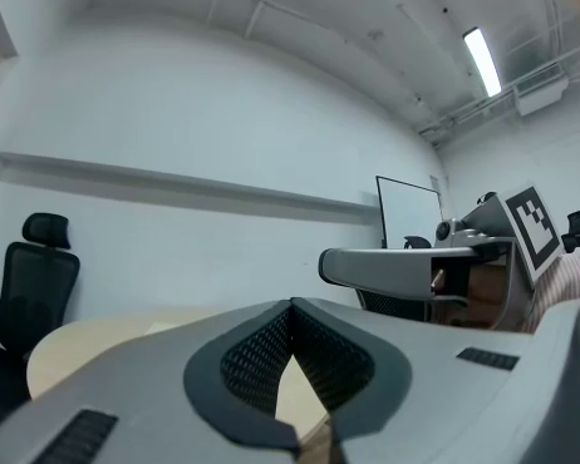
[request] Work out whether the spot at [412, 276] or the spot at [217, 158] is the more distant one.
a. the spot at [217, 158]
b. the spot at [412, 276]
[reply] a. the spot at [217, 158]
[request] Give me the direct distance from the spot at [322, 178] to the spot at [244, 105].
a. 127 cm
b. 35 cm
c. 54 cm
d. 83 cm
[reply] d. 83 cm
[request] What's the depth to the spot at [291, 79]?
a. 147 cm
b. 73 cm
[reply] a. 147 cm
